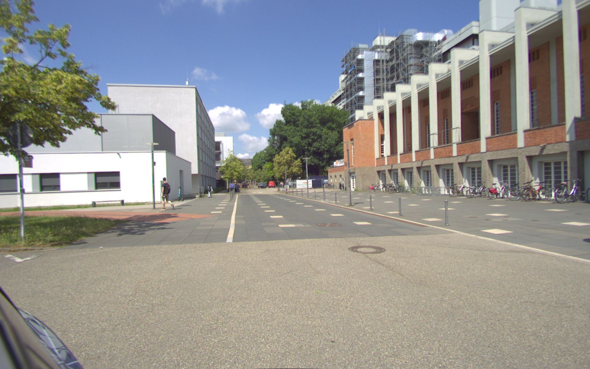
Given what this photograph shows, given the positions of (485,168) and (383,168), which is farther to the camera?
(383,168)

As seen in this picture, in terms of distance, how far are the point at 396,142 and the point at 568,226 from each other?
1222 inches

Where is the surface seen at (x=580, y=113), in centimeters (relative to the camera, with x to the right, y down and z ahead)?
(1509, -354, 1592)

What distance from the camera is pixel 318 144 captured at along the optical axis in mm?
66512

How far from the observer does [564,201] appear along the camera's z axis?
14.7 meters

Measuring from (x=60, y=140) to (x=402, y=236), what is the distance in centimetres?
1061

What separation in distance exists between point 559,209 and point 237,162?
40733 mm

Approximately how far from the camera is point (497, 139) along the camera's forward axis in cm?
2073

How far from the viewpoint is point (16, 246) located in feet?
23.7

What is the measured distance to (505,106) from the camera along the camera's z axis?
75.2ft

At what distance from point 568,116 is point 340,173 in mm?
37505

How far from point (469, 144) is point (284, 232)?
791 inches

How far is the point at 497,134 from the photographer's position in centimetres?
2405

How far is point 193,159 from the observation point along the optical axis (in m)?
46.1

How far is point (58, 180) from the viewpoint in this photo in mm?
26037

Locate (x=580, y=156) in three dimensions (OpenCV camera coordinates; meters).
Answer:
(14.98, -1.37, 15.81)

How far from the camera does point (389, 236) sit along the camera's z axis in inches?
330

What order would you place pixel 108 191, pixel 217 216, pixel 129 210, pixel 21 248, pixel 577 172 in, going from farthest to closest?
pixel 108 191
pixel 129 210
pixel 577 172
pixel 217 216
pixel 21 248

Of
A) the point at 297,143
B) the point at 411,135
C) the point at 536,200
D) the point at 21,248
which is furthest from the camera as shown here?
the point at 297,143

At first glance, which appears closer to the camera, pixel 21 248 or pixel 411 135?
pixel 21 248

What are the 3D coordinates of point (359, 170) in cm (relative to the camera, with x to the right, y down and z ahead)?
(879, -157, 3897)

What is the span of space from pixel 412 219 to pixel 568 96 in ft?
49.8

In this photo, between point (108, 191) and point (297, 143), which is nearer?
point (108, 191)
